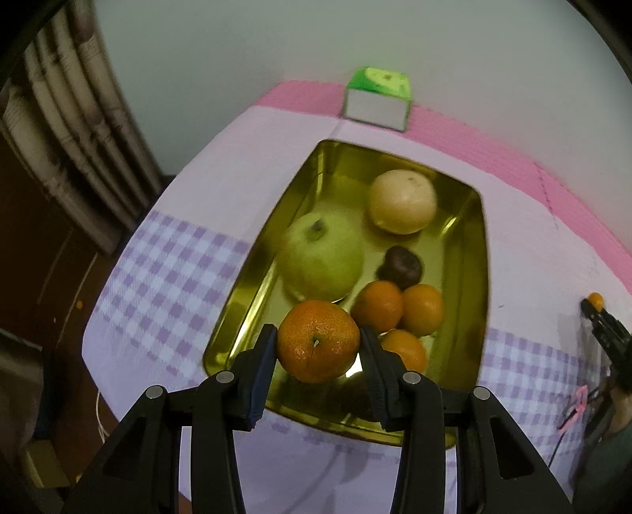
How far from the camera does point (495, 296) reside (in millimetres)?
201

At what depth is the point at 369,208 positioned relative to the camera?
22.3 centimetres

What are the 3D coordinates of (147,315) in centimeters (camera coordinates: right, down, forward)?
(-15.9, 4.5, 18.6)

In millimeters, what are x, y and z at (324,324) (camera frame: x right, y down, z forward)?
(4, 25, 105)

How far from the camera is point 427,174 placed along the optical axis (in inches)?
8.37

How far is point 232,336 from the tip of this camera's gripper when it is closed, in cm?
7.3

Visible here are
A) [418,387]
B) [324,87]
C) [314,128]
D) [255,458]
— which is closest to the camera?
[418,387]

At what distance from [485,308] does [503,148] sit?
397 mm

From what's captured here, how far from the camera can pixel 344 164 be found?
0.787ft

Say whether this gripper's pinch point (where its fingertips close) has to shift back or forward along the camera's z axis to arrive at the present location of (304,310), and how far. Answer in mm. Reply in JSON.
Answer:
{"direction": "back", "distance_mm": 19}

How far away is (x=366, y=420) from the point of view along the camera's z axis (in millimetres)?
141

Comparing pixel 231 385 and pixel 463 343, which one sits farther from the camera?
pixel 463 343

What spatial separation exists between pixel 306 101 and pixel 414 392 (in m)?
0.43

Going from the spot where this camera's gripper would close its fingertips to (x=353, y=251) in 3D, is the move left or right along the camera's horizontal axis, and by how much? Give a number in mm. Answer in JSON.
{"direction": "right", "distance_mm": 24}

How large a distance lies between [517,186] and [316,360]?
16.41 inches

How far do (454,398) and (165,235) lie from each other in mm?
275

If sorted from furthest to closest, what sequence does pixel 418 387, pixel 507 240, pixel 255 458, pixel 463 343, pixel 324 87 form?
pixel 324 87 → pixel 507 240 → pixel 463 343 → pixel 255 458 → pixel 418 387

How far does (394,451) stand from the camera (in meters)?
0.14

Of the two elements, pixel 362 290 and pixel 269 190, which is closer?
pixel 362 290

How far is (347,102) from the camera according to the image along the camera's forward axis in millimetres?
298

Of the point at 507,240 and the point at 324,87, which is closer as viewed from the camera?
the point at 507,240

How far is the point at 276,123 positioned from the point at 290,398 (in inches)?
13.83

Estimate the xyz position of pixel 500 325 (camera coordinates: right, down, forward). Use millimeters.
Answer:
(183, 58, 187)

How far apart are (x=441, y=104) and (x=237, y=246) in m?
0.44

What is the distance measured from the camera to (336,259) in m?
0.15

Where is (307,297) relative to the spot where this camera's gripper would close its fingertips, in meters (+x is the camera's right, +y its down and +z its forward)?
(-0.006, -0.015, 0.033)

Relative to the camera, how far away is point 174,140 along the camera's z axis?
66.3 cm
